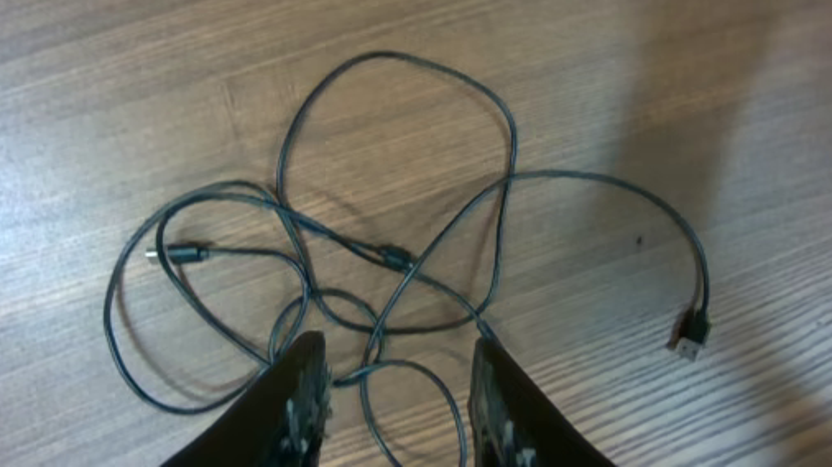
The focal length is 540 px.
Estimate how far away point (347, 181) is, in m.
0.324
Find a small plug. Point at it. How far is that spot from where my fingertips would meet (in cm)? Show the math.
Where the fingertips would meet: at (400, 361), depth: about 9.5 cm
Small plug: at (694, 328), depth: about 35.8 cm
Forward = object depth - fingertip depth = 35.8 - 9.5 = 26.3 cm
Right of the fingertips: about 19.7 cm
Down from the fingertips: about 7.1 cm
Straight-line distance = sqrt(forward^2 + right^2 + down^2) = sqrt(26.3^2 + 19.7^2 + 7.1^2) = 33.6 cm
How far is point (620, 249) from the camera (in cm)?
35.8
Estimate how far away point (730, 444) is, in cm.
37.1
